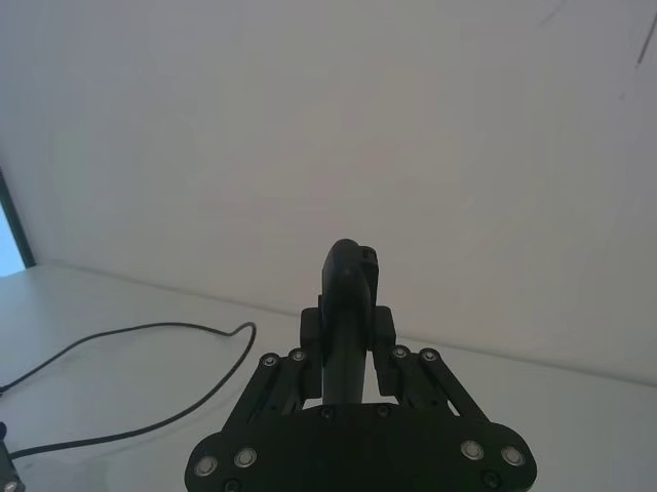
A string stretched from the spot at pixel x=493, y=155 to the spot at pixel x=366, y=271 would measure 318 mm.
Checking the spot at pixel x=206, y=133 against the spot at pixel x=0, y=176, the farther from the camera turns out to be the spot at pixel x=0, y=176.
The camera is separated from the spot at pixel x=18, y=455 by 393 mm.
The distance between the lens and the spot at pixel x=493, y=155 is 415 mm.
Between the spot at pixel x=366, y=271 and the spot at pixel x=548, y=168, the object deeper in the scene is the spot at pixel x=548, y=168.
